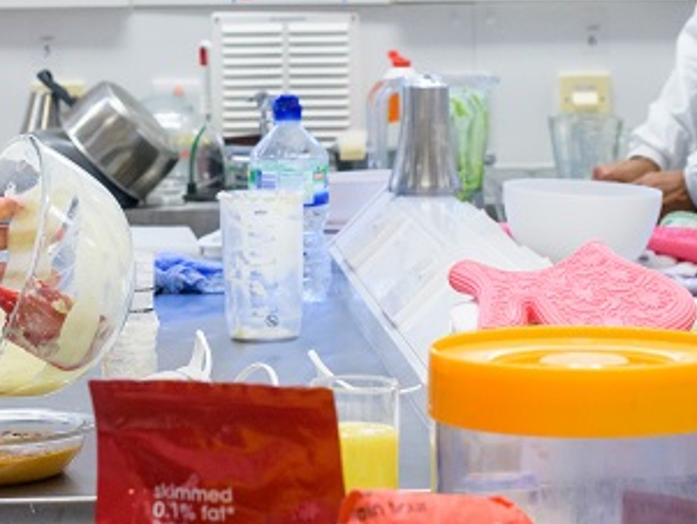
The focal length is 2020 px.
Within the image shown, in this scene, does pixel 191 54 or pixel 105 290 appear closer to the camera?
pixel 105 290

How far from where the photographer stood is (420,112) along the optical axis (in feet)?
11.9

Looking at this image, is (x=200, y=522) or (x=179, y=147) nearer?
(x=200, y=522)

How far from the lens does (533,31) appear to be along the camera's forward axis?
4487 mm

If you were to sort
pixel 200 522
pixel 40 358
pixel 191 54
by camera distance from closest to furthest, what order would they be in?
pixel 200 522
pixel 40 358
pixel 191 54

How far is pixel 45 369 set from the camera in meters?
1.66

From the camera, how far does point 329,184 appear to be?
3580 mm

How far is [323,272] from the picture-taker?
292cm

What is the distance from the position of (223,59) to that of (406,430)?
2.44 metres

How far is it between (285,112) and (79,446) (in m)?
1.43

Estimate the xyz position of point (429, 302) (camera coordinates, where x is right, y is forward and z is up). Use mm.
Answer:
(97, 2439, -48)

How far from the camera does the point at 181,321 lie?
2682 mm

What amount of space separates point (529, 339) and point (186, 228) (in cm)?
229

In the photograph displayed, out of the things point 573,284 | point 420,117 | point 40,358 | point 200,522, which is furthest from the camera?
point 420,117

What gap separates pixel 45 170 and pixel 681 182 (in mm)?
2593

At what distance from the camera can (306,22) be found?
4.31m

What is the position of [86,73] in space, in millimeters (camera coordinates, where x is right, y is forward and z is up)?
(-571, 4376, 412)

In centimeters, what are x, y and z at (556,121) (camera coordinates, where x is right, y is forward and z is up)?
(44, 433, 30)

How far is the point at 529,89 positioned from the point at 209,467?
134 inches

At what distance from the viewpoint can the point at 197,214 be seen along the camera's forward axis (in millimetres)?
3720

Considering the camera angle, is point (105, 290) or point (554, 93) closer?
point (105, 290)

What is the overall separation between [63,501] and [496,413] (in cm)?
62

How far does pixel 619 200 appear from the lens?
2925mm
